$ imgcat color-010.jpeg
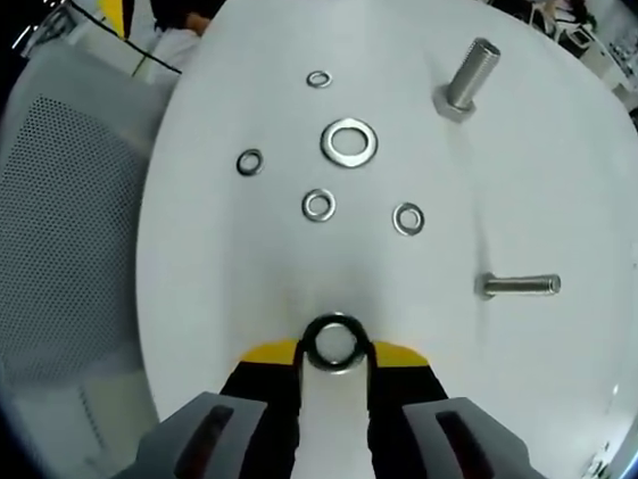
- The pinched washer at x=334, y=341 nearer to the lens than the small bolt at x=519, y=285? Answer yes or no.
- no
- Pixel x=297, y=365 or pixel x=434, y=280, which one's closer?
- pixel x=297, y=365
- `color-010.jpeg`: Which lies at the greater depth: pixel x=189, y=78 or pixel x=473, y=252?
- pixel x=189, y=78
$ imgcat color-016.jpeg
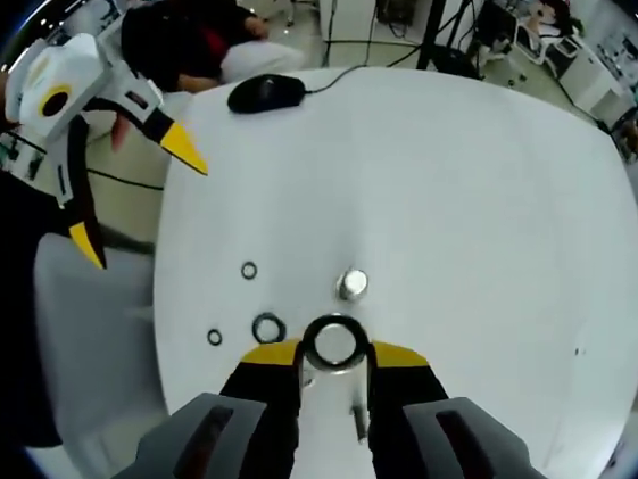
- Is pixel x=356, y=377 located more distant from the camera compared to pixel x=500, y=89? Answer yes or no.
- no
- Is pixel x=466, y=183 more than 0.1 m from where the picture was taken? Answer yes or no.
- yes
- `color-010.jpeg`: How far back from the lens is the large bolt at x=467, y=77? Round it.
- 0.10 m
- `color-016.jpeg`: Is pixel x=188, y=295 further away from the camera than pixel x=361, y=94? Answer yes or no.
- no
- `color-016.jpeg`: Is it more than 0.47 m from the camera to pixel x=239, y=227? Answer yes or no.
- no
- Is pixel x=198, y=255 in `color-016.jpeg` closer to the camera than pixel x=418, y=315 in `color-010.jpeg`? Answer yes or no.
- no
